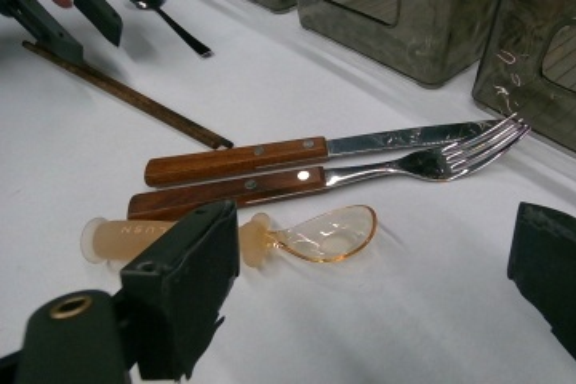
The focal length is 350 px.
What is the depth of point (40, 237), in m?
0.173
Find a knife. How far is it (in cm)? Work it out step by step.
Location: (194, 167)
Endpoints: (144, 174), (488, 127)
Size in pixels = √((488 − 144)² + (174 − 127)²) = 347 px
Real size ≈ 18.7 cm
Distance from the camera = focal length × real size ÷ size in pixels = 350 × 18.7 ÷ 347 = 18.9 cm
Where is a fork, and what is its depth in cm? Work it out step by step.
Location: (445, 164)
Endpoints: (140, 219), (518, 141)
Size in pixels = √((518 − 140)² + (219 − 141)²) = 386 px
Real size ≈ 18.7 cm
Distance from the camera = focal length × real size ÷ size in pixels = 350 × 18.7 ÷ 386 = 17.0 cm
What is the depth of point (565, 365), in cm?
11.8
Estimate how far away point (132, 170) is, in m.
0.199
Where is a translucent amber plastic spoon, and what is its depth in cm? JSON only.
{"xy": [328, 237], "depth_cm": 15.6}
